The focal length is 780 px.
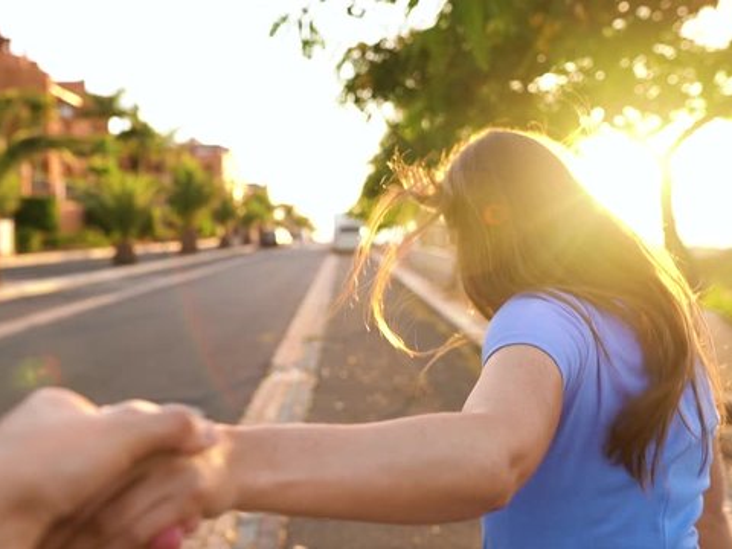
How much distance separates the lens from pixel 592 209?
135 centimetres

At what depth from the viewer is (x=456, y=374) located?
9.33 metres

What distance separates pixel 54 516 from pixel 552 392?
661 millimetres

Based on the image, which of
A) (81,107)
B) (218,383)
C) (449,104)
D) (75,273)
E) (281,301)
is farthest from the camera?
(81,107)

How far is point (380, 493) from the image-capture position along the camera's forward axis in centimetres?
86

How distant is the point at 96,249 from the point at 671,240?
48987 mm

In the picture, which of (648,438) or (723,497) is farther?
(723,497)

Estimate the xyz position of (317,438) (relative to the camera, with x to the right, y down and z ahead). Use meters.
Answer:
(-0.05, 0.18, 0.87)

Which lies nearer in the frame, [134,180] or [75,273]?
[75,273]

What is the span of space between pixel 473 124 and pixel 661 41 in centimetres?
149

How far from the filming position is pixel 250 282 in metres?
25.4

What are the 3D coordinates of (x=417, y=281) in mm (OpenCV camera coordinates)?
(1798, 243, 27849)

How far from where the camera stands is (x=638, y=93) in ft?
21.9

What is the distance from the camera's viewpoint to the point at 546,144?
1.43 metres

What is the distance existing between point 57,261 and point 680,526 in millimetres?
38964

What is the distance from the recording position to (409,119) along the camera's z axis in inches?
239

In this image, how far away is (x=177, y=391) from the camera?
26.6 feet

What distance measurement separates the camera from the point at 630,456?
123cm

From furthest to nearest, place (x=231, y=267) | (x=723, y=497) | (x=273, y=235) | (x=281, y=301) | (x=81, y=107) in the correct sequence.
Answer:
(x=273, y=235) → (x=81, y=107) → (x=231, y=267) → (x=281, y=301) → (x=723, y=497)

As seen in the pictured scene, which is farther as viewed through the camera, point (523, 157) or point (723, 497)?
point (723, 497)

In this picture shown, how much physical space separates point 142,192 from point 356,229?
81.8 feet

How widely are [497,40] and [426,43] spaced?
1.38m

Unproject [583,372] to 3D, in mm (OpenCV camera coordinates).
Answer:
(314, 143, 1153)
